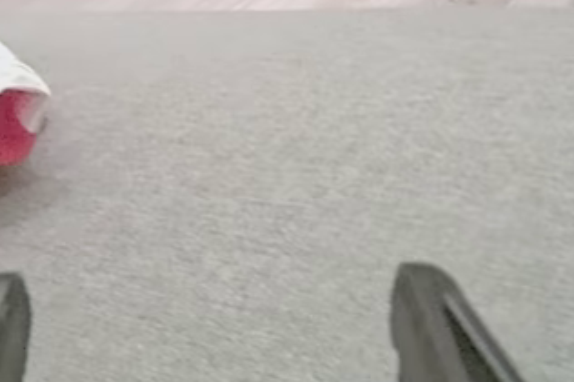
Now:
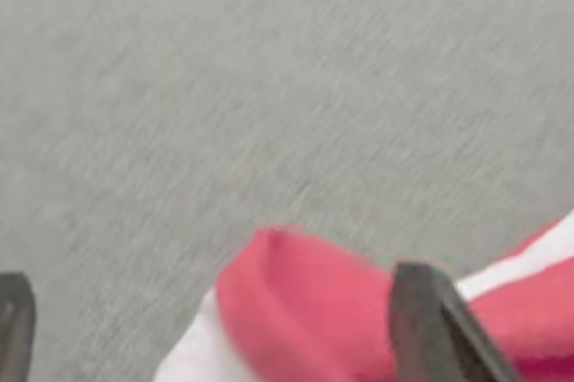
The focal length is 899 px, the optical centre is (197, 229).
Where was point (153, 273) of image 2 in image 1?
hidden
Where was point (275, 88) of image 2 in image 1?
[518, 144]
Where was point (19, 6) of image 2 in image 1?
[237, 125]
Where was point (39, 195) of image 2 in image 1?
[308, 276]
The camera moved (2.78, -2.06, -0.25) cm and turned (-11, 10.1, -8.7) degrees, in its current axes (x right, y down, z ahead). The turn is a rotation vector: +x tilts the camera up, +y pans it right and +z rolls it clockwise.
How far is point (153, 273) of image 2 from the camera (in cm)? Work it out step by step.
Match in image 1: hidden, so can't triangulate
Depth ~ 19.6 cm
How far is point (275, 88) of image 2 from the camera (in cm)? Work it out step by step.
Match in image 1: (518, 144)
Lens distortion: small
With the camera's turn undone = (518, 144) rotated by (11, -10.1, 8.7) degrees = (377, 11)
Shift in x = 377 - 275 = 102 px
Pixels from centre = 377 - 197 = 180 px
Depth = (focal length * move right - pixels from centre * move ahead) / shift = (899 * 2.78 - 180 * (-0.25)) / 102 = (2499.22 - (-45)) / 102 = 2544.22 / 102 = 24.9 cm
